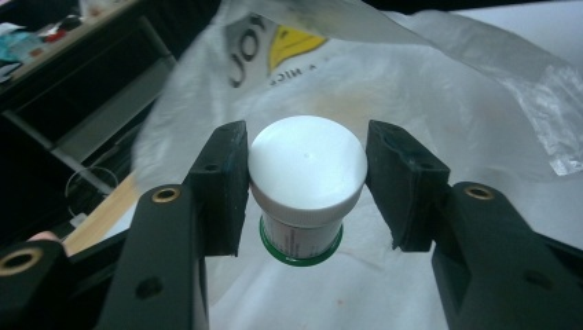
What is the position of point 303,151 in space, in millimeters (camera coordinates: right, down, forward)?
(4, -5, 101)

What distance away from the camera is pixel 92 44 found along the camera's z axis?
94.3 cm

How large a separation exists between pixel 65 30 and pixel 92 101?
46.1cm

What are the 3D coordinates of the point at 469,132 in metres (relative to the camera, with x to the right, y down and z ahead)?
(0.177, -0.033, 0.295)

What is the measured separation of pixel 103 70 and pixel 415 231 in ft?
5.880

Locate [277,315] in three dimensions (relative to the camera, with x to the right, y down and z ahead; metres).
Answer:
(-0.012, 0.124, 0.246)

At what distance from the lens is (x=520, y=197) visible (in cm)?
24.3

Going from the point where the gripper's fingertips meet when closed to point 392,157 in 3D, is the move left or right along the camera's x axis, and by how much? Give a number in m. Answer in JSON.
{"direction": "right", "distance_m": 0.024}

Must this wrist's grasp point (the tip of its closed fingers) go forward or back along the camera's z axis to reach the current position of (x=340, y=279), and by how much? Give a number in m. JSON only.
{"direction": "forward", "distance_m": 0.140}

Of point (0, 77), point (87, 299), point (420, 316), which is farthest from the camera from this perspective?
point (0, 77)

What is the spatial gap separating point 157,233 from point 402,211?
6.1 centimetres

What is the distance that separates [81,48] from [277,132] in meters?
1.099

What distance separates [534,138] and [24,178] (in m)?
1.809

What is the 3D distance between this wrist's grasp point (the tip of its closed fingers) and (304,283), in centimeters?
18.2

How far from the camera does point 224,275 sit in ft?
0.940

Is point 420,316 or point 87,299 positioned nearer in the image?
point 87,299

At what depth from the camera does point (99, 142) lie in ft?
5.028

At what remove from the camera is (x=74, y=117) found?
56.39 inches

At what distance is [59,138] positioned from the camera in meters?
1.395

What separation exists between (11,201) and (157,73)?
3.057 ft

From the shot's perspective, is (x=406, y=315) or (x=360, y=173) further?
(x=406, y=315)

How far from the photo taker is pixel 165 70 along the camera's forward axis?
1.718 m

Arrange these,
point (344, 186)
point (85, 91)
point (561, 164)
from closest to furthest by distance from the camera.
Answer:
point (344, 186), point (561, 164), point (85, 91)

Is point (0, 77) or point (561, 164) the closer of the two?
point (561, 164)

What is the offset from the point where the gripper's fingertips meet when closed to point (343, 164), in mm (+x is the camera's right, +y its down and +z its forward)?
(12, 4, -8)

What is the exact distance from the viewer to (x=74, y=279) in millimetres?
64

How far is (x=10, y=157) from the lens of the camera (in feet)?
4.206
